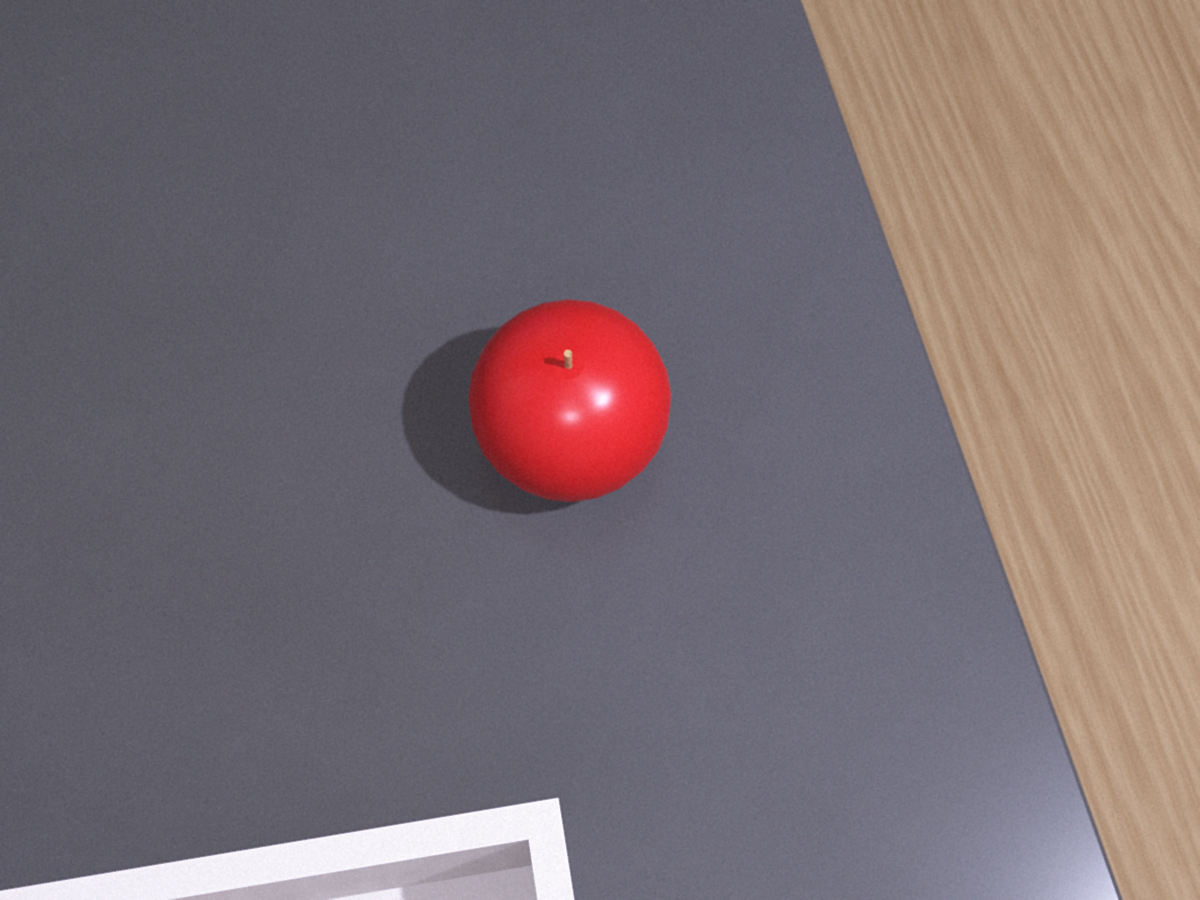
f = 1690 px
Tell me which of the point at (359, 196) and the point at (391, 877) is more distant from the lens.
The point at (359, 196)
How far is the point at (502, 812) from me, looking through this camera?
Approximately 491 millimetres
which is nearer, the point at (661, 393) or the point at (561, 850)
The point at (561, 850)
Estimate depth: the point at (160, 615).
Approximately 587 millimetres
